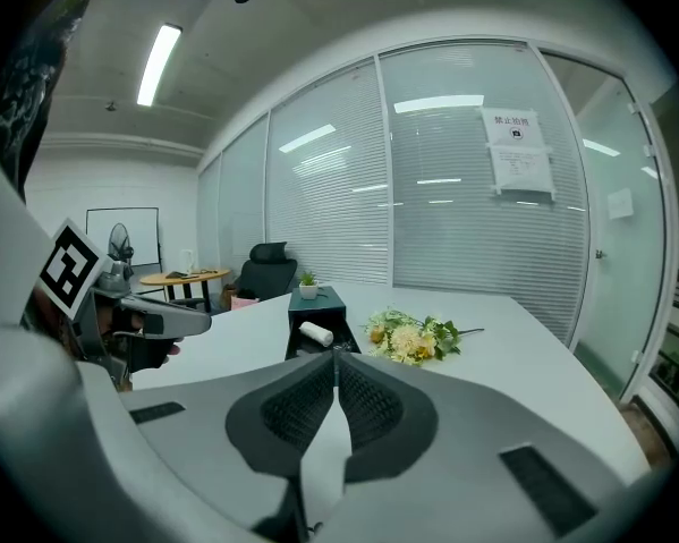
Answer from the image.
how far past the spot at (236, 312) is the spot at (468, 259), depth-wise Answer: About 173 millimeters
Report the depth value at the spot at (342, 281). Answer: About 1118 millimeters
Which is closer to the camera if you compare the spot at (359, 220) and the spot at (282, 251)? Answer: The spot at (359, 220)
